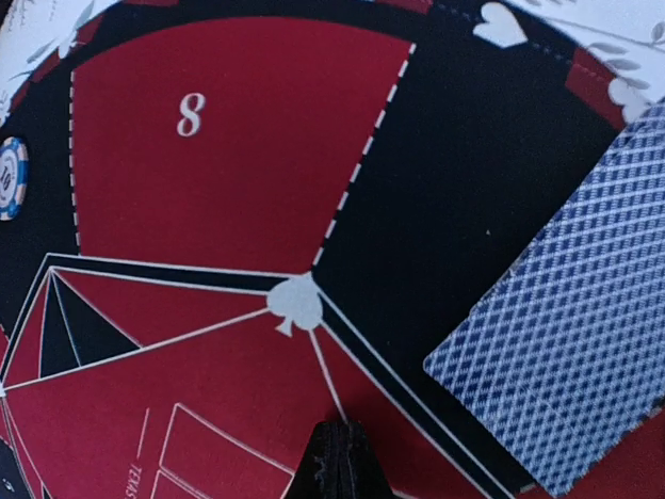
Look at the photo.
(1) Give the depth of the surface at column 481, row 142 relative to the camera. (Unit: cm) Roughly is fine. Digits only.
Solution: 8
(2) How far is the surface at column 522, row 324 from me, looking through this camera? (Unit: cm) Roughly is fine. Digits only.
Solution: 8
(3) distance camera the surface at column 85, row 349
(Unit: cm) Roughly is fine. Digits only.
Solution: 12
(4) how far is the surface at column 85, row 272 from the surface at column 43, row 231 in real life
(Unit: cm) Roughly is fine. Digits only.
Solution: 3
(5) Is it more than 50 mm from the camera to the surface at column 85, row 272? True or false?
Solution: True.
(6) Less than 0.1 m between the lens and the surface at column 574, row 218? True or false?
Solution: True.
